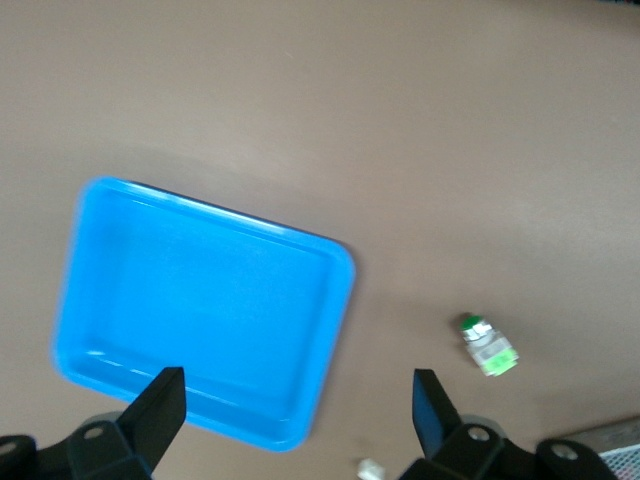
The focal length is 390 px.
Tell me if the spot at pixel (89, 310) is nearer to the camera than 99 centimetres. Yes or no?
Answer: Yes
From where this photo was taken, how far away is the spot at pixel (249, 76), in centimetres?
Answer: 44.4 centimetres
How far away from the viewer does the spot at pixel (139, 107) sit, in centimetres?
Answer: 46.1 centimetres
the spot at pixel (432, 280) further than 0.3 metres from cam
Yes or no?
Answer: Yes
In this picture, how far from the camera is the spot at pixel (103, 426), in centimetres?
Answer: 10.7 centimetres
